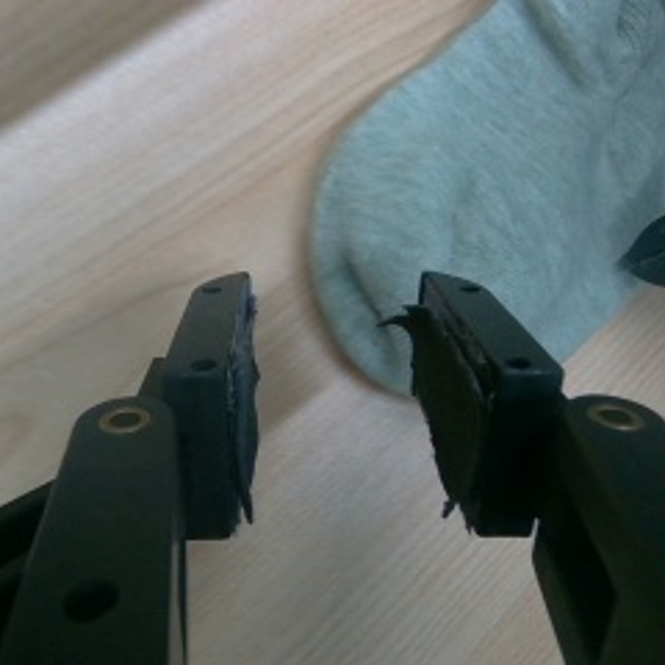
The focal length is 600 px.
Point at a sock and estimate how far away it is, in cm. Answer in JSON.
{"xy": [552, 134], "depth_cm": 15.1}
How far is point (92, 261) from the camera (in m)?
0.123
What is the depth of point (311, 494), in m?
0.134
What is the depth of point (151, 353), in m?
0.126
